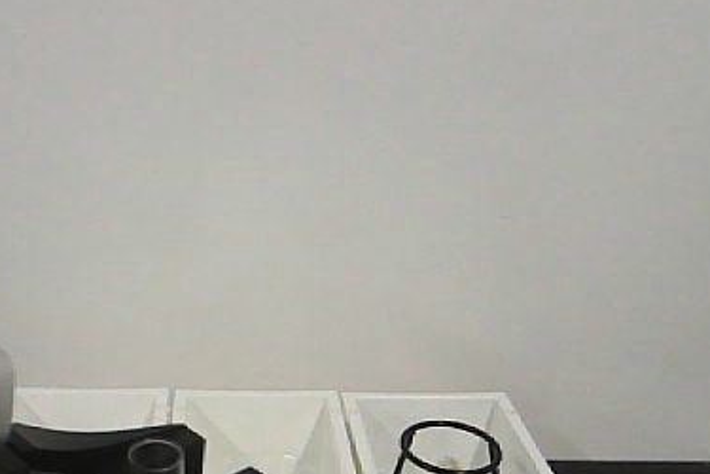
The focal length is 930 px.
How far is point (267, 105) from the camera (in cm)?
82.8
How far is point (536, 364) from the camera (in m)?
0.93
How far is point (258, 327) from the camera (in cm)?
91.7
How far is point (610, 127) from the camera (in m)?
0.84
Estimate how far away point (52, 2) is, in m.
0.80
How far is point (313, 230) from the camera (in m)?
0.88
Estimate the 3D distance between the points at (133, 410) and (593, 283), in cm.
46.2
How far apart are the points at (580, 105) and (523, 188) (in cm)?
8.6
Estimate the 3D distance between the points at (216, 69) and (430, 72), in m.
0.19
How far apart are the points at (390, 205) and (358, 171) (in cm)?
4.5
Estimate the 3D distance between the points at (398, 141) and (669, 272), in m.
0.30
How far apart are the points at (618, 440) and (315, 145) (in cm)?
45.1
